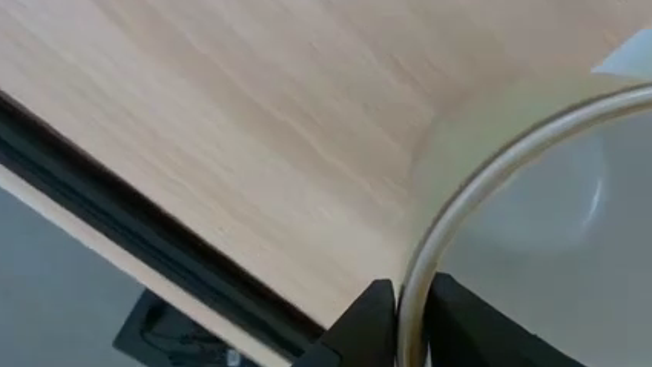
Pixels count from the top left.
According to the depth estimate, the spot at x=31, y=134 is 25 centimeters from the camera.
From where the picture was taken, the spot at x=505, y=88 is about 19 centimeters away.
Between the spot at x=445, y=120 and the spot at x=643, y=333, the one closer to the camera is the spot at x=643, y=333.
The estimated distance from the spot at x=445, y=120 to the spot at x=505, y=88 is 3 centimeters.
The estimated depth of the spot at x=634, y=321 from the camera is 14 centimeters.
